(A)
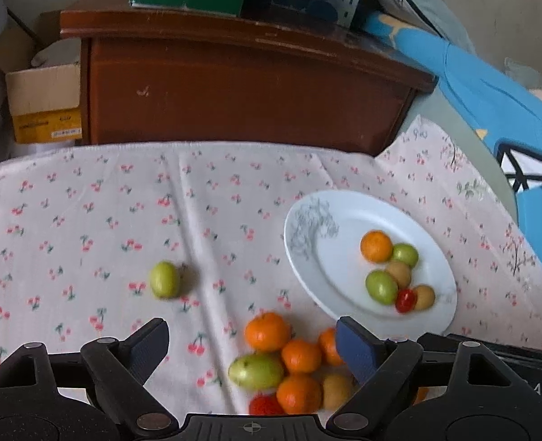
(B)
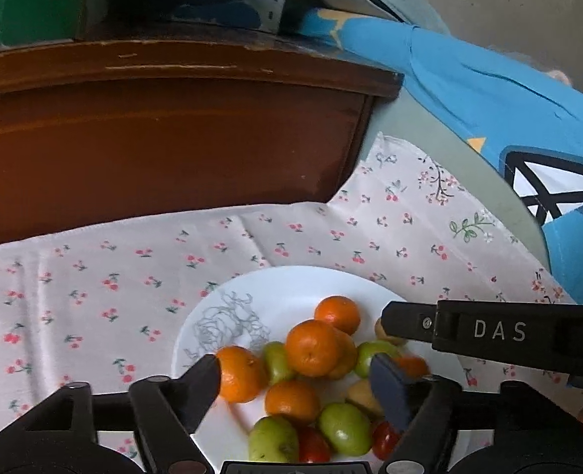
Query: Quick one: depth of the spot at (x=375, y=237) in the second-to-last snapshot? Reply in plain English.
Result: Roughly 0.335 meters from the viewpoint.
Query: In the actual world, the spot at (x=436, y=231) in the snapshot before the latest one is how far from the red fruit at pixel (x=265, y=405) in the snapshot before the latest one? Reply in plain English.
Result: Somewhere around 0.349 meters.
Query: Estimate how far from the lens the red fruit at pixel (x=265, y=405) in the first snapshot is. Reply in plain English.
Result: It's about 0.196 meters away.
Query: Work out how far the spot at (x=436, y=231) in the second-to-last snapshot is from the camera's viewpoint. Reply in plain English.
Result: Roughly 0.431 meters.
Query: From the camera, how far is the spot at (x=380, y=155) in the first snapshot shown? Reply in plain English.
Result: Maybe 0.510 meters.
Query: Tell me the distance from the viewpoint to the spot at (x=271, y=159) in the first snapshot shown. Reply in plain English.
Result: Roughly 0.436 meters.
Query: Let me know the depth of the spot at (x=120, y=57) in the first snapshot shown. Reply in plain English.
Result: About 0.308 meters.
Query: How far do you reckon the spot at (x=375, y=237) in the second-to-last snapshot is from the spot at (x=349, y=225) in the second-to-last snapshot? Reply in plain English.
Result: Straight line: 0.048 meters.
